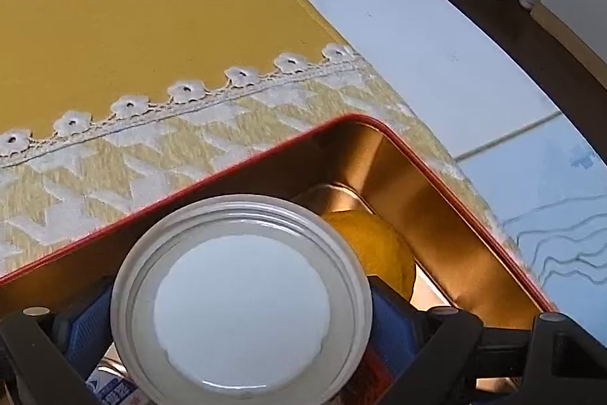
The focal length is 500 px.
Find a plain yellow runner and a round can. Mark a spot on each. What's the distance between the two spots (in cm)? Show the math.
Plain yellow runner: at (74, 41), depth ≈ 31.5 cm
Round can: at (240, 309), depth ≈ 13.7 cm
Difference across the image ≈ 16.8 cm
Depth difference = 31.5 - 13.7 = 17.8 cm
Total distance = √(difference across the image² + depth difference²) = √(16.8² + 17.8²) = 24.5 cm
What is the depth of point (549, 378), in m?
0.066
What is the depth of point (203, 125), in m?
0.278
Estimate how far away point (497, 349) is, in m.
0.086
